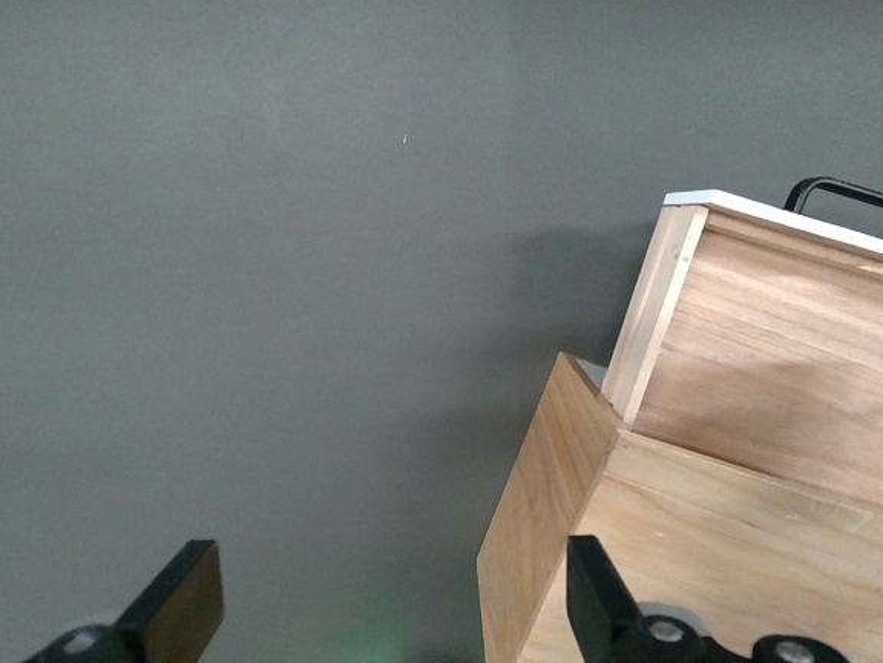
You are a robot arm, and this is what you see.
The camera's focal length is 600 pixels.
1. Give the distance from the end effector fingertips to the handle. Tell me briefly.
That's about 0.432 m.
